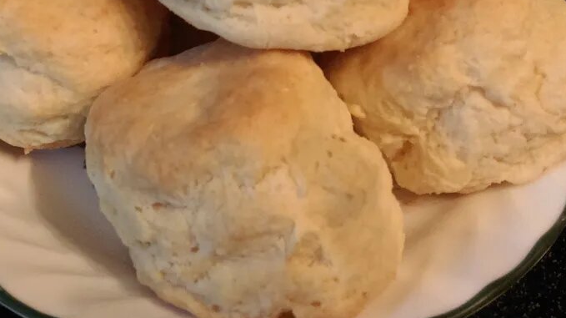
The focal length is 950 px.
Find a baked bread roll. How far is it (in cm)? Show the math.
Position in the image: (244, 190)
Edges: (112, 85), (378, 293)
Size in pixels = sqrt((378 - 112)^2 + (293 - 85)^2) = 338 px
Physical size ≈ 7.5 cm
Distance = focal length * physical size / size in pixels = 950 * 7.5 / 338 = 21.1 cm
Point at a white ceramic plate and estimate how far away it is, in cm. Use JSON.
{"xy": [96, 274], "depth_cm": 22.8}
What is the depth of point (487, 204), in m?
0.236
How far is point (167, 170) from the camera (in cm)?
21.1
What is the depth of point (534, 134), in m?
0.234
